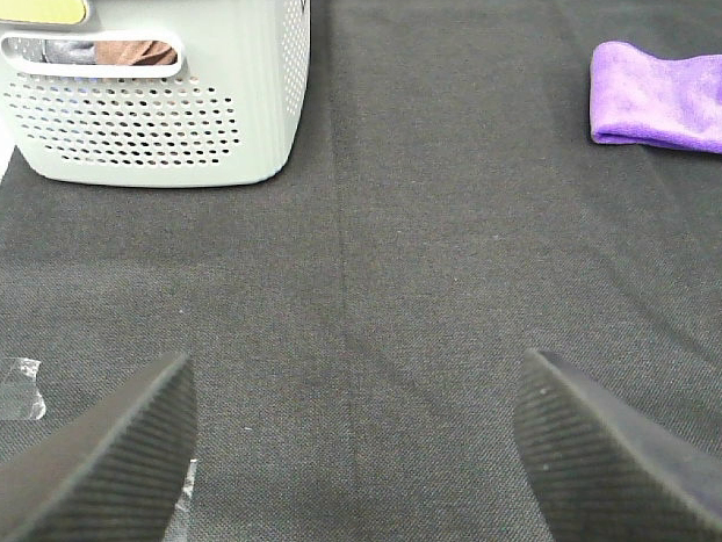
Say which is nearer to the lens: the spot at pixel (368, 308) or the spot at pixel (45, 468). The spot at pixel (45, 468).
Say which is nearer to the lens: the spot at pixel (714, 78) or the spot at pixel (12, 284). The spot at pixel (12, 284).
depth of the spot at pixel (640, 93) Around 55.4 cm.
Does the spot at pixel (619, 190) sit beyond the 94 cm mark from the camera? No.
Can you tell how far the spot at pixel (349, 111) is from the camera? Around 56.3 cm.
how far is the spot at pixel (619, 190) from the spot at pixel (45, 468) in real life Around 50.8 cm.
